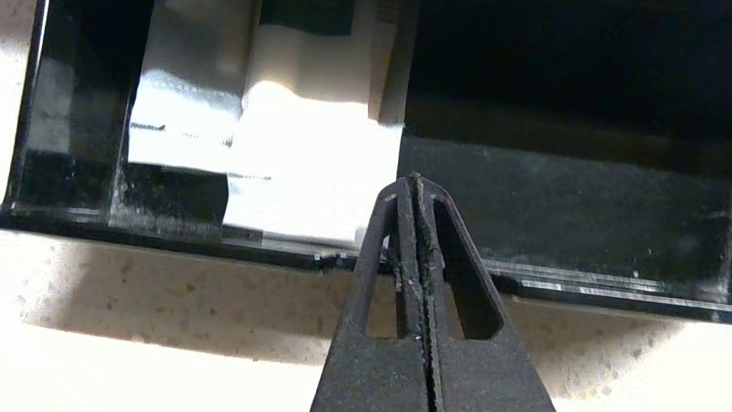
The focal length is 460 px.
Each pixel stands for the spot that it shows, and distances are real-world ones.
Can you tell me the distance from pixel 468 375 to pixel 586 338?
0.364ft

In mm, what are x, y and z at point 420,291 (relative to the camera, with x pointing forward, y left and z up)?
(91, -11, -17)

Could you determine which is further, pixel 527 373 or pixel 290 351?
pixel 290 351

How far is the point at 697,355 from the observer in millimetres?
159

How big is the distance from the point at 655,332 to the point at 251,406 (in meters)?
0.15

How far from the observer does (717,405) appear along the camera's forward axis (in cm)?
15.6

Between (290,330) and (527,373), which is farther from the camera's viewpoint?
(290,330)

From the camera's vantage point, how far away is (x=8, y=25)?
0.17 m

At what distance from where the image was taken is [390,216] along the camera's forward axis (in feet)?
0.37

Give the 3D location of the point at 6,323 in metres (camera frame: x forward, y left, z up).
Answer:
(0.175, 0.136, -0.045)

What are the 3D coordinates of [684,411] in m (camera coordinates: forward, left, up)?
(0.158, -0.111, -0.072)

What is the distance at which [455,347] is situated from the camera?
7.7 centimetres

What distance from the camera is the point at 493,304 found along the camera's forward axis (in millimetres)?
87

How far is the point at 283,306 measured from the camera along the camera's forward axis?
0.543 ft

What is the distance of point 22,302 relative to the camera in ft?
0.57

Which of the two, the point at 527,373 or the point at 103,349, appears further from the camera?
the point at 103,349

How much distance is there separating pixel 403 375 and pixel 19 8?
197mm

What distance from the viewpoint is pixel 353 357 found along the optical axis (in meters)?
0.07

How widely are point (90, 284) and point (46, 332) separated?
0.084 feet

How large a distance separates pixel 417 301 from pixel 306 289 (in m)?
0.08
